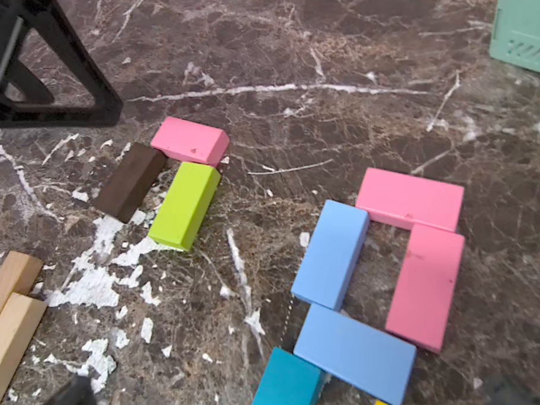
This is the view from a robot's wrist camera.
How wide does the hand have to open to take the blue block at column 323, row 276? Best guess: 3.1 centimetres.
